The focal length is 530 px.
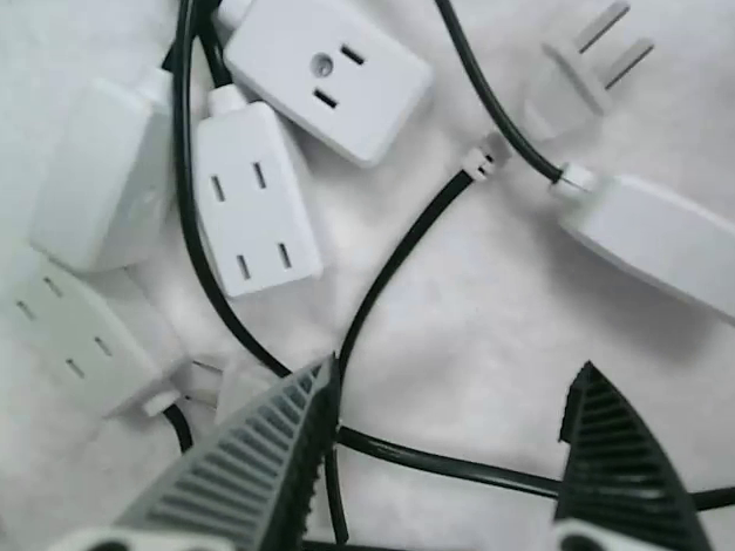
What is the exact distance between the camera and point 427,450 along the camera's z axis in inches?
6.36

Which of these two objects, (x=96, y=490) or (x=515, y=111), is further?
(x=96, y=490)

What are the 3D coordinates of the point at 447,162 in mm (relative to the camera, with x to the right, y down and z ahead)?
(22, -31, 147)

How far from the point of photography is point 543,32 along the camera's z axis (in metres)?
0.137

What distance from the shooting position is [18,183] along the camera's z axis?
163mm

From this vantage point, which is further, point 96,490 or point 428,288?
point 96,490

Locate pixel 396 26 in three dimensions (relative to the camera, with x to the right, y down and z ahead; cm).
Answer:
(0.8, -6.6, 14.1)

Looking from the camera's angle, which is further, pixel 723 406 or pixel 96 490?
pixel 96 490

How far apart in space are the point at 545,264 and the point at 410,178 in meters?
0.043

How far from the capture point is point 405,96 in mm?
129

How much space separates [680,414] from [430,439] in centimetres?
7.0

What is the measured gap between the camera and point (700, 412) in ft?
0.501

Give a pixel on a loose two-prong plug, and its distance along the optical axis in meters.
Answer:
(591, 58), 0.136 meters

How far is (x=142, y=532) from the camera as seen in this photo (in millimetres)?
78

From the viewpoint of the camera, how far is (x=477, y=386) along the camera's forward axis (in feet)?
0.504

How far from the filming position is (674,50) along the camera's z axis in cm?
13.4

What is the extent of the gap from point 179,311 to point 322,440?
68 mm
